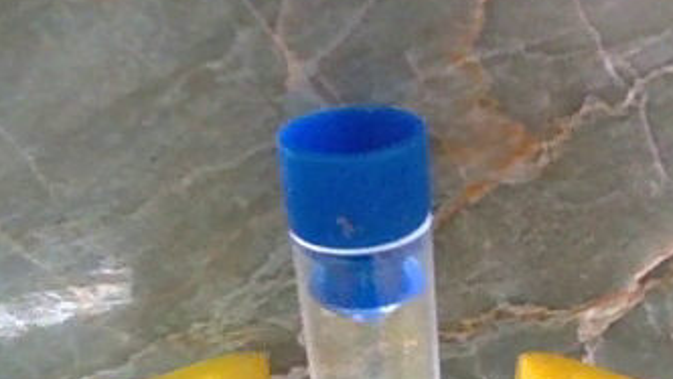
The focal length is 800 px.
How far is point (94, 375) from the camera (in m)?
0.099
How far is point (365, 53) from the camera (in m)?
0.088
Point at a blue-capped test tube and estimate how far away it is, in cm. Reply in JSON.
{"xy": [355, 161], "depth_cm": 7.8}
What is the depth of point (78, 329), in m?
0.097
